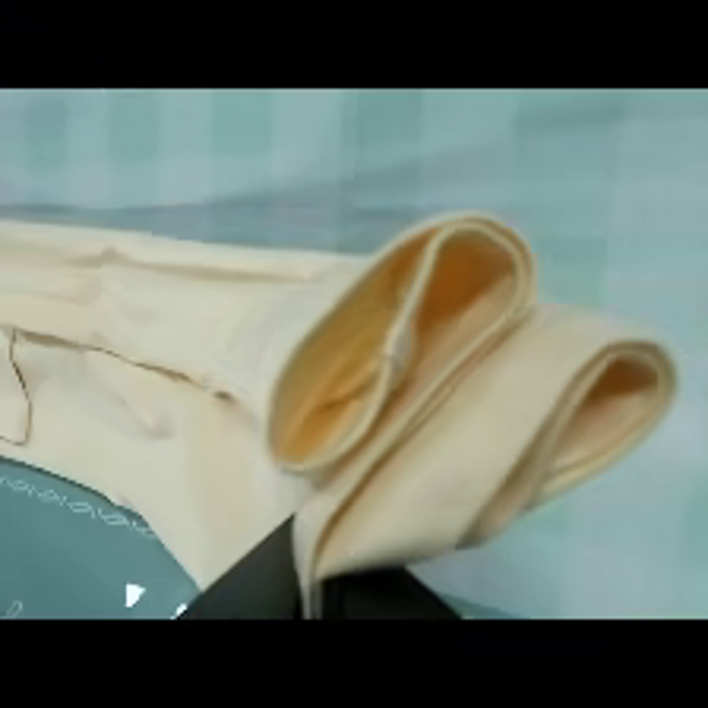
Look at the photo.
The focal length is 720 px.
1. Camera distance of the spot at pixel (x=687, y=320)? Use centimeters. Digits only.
24.7
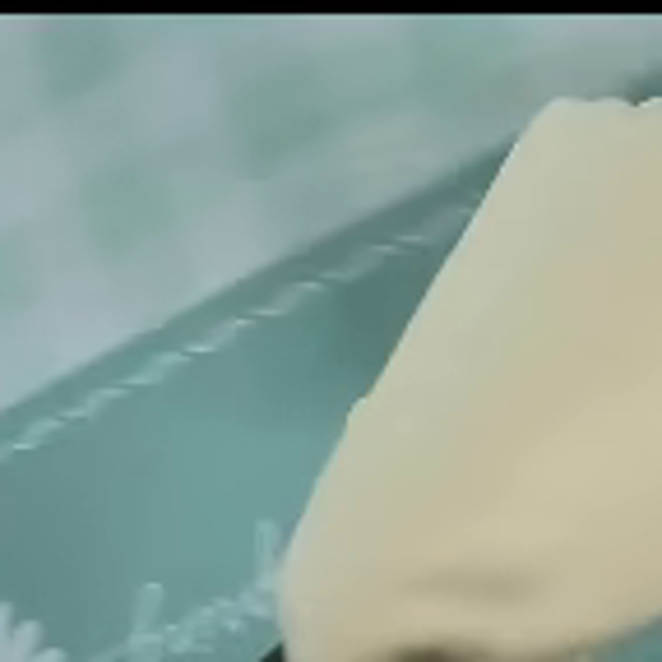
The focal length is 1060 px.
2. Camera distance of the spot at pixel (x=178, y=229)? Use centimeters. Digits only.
42.9
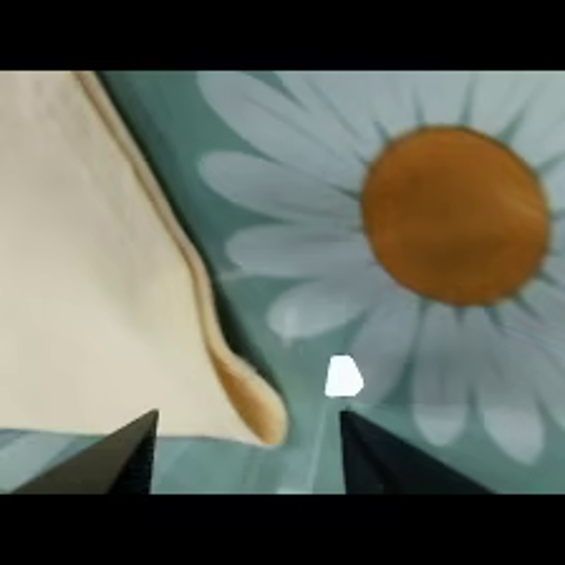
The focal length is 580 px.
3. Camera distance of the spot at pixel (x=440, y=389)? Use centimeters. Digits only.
14.2
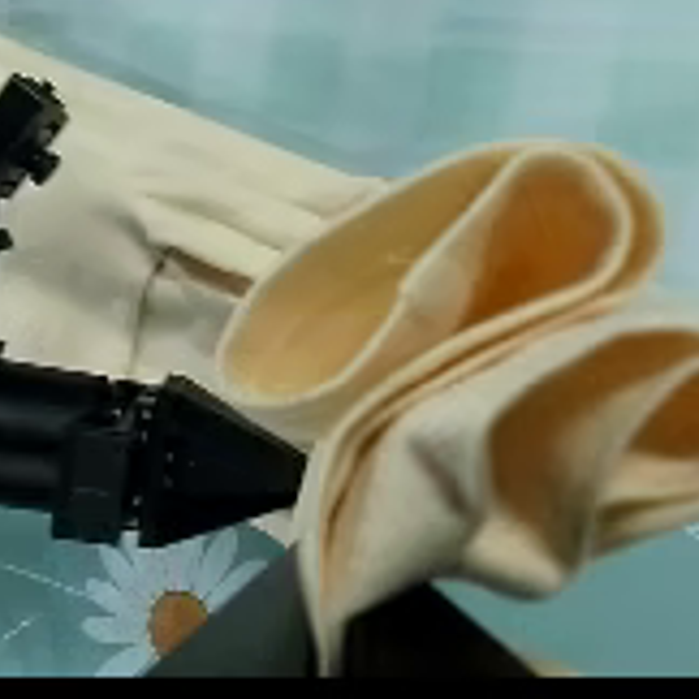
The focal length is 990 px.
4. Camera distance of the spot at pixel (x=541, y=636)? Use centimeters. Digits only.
41.0
